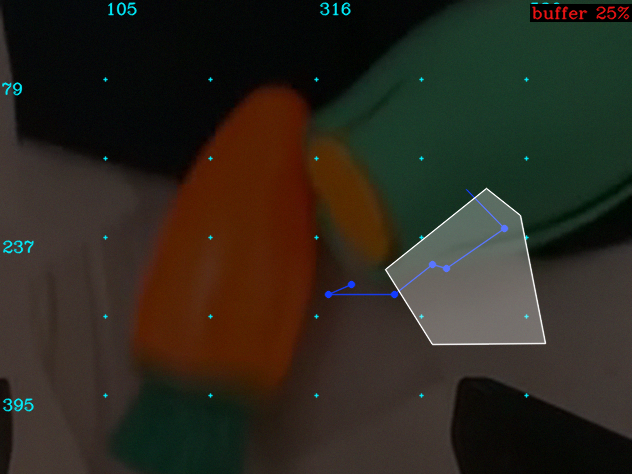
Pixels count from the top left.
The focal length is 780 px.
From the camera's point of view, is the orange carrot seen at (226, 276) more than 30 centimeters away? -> No
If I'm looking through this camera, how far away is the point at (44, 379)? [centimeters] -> 20.4 centimeters
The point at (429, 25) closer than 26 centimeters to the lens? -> Yes
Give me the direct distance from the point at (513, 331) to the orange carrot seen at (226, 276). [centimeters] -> 6.6 centimeters
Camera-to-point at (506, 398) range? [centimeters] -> 10.4 centimeters
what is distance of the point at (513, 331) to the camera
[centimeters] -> 18.2 centimeters
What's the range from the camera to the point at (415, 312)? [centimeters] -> 18.8 centimeters
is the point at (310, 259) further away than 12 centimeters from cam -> Yes
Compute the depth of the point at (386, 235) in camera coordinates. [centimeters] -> 14.6 centimeters
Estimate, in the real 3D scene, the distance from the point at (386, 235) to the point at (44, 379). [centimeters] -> 11.2 centimeters
